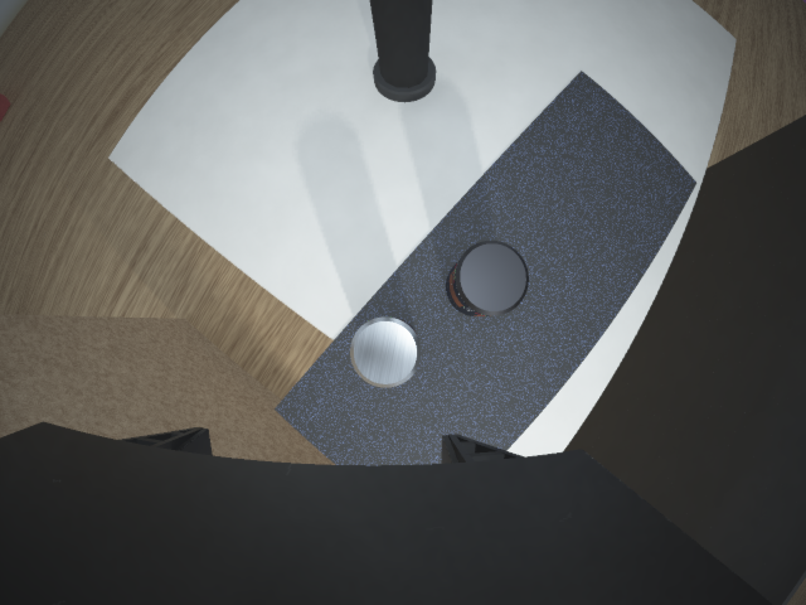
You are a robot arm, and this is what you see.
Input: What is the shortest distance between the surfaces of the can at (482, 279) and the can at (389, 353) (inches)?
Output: 2.2 inches
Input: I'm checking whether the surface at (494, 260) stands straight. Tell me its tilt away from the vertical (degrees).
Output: 90 deg
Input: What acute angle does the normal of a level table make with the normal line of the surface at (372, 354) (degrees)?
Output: 0 deg
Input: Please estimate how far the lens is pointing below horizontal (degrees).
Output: 87 deg
